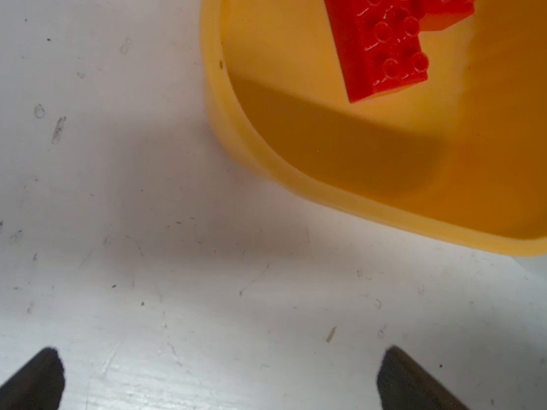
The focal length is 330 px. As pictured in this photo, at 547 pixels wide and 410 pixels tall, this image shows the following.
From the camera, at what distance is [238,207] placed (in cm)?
16.0

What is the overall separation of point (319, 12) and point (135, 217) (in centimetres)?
13.3

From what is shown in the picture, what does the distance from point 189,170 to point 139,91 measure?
0.041 m

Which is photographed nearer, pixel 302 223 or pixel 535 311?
pixel 302 223

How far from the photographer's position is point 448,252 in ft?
0.672

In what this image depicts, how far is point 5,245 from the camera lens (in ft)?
0.403

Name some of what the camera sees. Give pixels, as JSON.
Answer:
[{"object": "yellow-orange tub", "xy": [412, 212]}]

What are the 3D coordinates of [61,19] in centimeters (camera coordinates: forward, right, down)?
(12.7, -9.4, -7.7)

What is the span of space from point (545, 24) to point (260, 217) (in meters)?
0.158

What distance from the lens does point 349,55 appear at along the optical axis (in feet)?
0.546

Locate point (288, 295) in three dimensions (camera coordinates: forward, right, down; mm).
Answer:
(170, 6, 41)

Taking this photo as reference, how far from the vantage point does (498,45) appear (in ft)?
0.618

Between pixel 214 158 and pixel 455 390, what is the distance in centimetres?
17.6

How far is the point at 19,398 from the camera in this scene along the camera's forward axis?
71 mm

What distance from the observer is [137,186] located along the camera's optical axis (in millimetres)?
142

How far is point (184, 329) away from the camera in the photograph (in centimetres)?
15.2

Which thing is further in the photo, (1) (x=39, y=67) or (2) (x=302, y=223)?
(2) (x=302, y=223)

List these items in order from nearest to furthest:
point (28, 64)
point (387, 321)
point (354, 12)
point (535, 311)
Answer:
point (28, 64)
point (354, 12)
point (387, 321)
point (535, 311)
